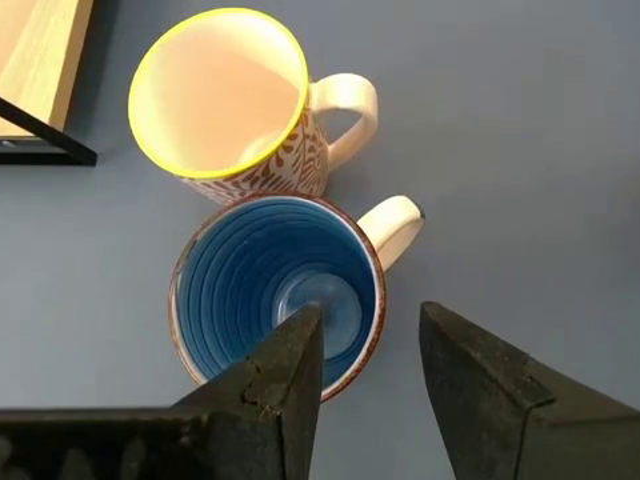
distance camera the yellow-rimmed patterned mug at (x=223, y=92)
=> Around 22.8 centimetres.
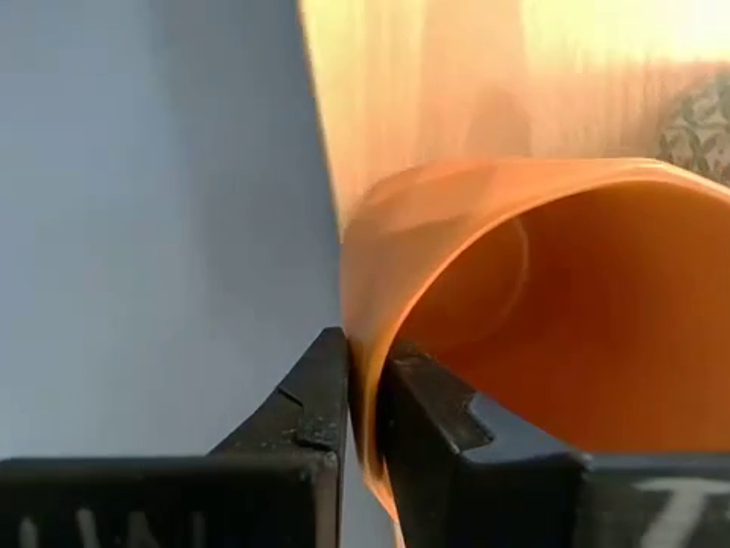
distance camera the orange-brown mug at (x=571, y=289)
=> Around 15.2 centimetres.
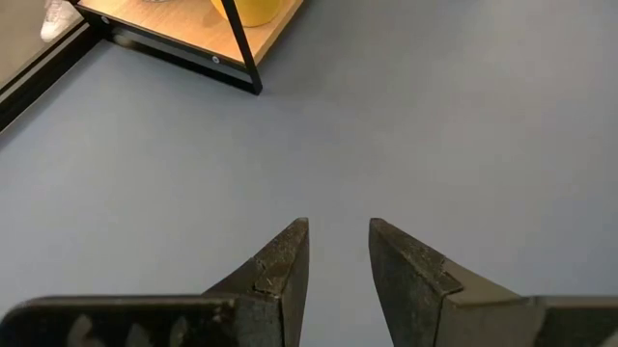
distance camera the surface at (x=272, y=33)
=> Around 30.5 centimetres.
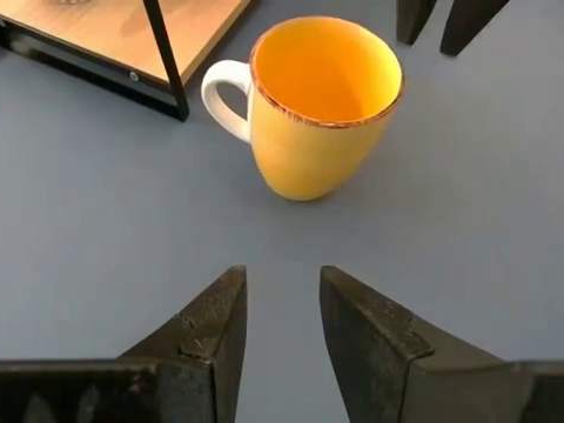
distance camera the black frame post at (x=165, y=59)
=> Around 26.3 centimetres.
